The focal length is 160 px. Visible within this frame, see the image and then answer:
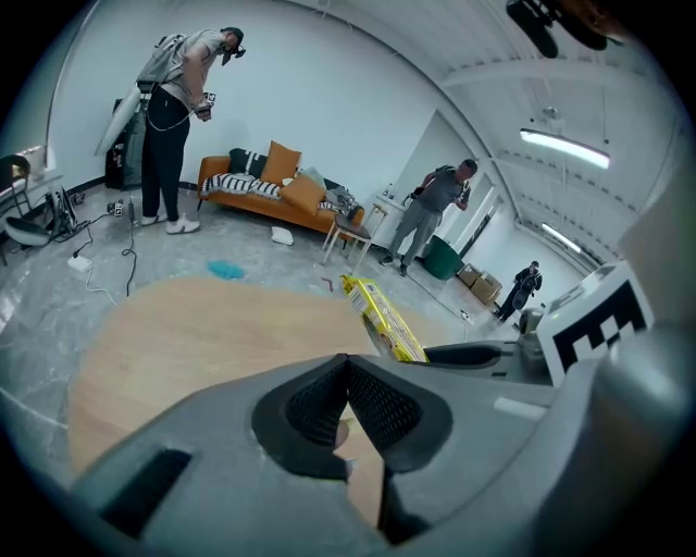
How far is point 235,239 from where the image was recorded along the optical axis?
1.19 metres

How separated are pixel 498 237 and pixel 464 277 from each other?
1.70m

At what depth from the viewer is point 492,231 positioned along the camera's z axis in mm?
3771

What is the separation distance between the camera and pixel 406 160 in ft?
6.79

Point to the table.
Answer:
[197,326]

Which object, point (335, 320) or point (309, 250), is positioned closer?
point (335, 320)

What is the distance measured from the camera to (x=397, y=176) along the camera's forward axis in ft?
7.20

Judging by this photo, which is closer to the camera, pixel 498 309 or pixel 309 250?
pixel 309 250

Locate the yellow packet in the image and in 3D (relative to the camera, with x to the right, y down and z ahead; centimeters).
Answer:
[383, 318], at (3.9, 4.9, 17.7)

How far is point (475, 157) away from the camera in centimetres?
234.3

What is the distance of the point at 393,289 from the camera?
175.1 centimetres

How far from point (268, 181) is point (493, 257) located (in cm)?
589.5

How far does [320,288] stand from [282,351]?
936mm

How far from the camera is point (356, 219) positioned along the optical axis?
5.732 ft

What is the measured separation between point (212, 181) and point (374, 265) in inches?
76.39

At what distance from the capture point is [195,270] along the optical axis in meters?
0.78

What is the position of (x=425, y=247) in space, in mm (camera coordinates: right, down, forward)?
(1609, -557, 3212)

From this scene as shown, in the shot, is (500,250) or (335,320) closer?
(335,320)

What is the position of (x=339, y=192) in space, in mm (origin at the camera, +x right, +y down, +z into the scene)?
(-108, -1070, 2007)
